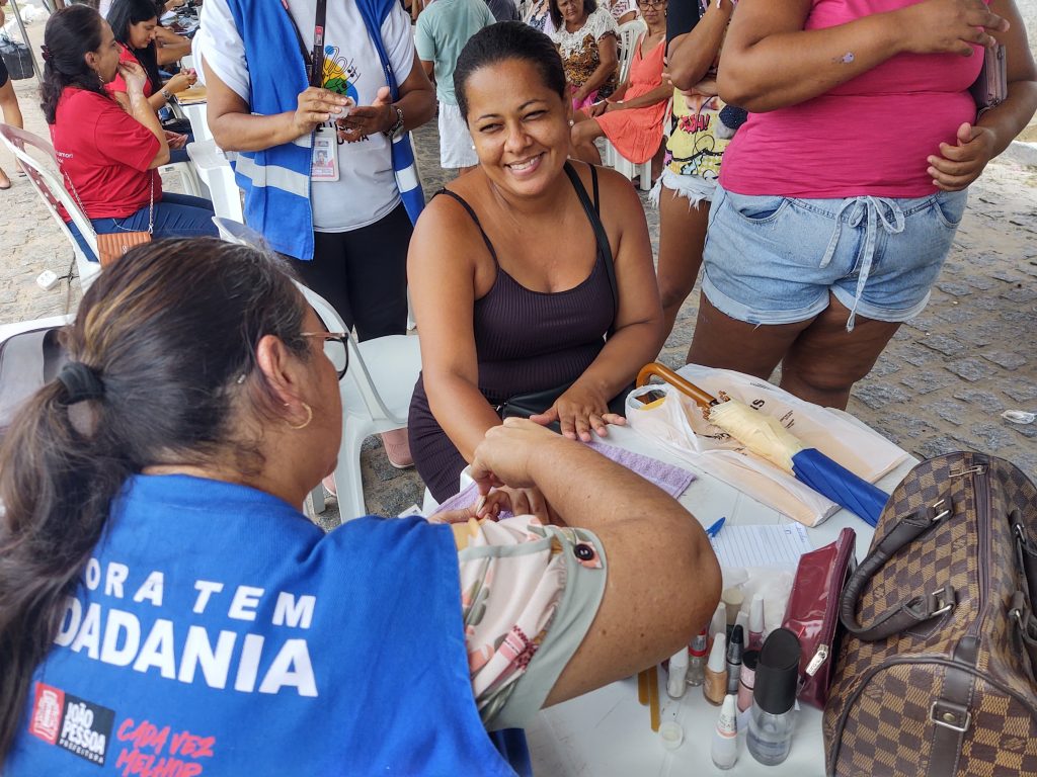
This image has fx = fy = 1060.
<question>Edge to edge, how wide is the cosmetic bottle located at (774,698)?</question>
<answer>About 3.7 cm, judging by the image.</answer>
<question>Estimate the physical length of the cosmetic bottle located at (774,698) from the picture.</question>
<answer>12.1 cm or so.</answer>
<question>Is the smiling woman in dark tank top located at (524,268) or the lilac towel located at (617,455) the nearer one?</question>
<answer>The lilac towel, by the look of it.</answer>
